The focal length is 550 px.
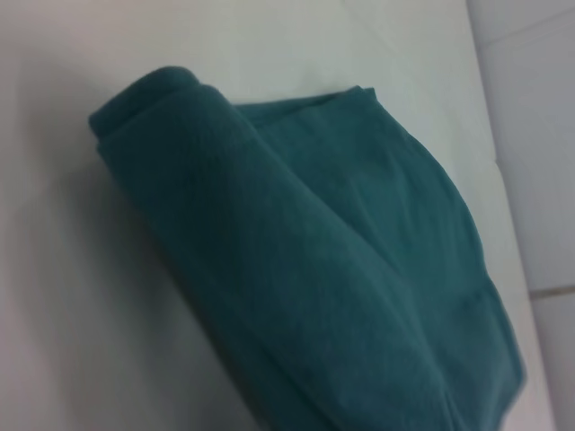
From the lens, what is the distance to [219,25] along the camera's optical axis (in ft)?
0.850

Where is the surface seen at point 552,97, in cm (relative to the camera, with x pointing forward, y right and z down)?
(74.3, 36.5, -16.3)

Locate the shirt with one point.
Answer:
(296, 252)

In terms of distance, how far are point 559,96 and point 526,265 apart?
0.231 metres

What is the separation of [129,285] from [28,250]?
0.116ft

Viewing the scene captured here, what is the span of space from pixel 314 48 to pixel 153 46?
0.150m

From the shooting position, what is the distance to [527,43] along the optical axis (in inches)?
30.52

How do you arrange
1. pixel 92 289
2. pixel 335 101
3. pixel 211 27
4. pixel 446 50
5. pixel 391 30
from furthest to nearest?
pixel 446 50
pixel 391 30
pixel 335 101
pixel 211 27
pixel 92 289

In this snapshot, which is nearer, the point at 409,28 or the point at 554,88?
the point at 409,28

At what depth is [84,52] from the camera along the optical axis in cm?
18.6

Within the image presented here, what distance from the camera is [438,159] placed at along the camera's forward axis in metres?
0.519

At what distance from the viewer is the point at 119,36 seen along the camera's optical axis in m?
0.201

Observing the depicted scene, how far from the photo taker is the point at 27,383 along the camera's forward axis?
0.466ft

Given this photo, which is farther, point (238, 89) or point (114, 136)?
point (238, 89)

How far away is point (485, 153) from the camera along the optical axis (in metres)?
0.703

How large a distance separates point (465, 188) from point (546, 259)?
219mm

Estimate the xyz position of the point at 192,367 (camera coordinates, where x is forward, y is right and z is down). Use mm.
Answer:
(191, -31, 52)

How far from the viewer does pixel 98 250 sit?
170mm
